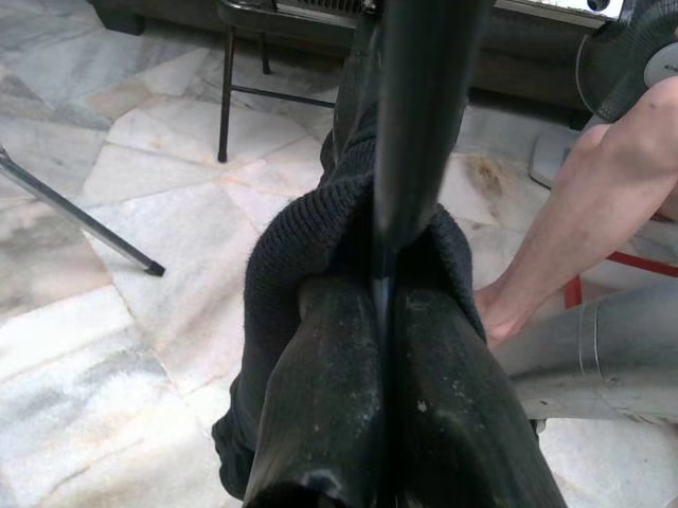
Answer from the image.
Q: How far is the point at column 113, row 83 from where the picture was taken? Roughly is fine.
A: Approximately 1208 millimeters
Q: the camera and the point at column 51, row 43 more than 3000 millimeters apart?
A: No
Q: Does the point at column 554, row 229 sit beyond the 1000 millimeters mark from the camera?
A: No
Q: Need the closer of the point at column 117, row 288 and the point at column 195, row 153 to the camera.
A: The point at column 117, row 288
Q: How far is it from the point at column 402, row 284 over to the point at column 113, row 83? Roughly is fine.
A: Approximately 1408 millimeters
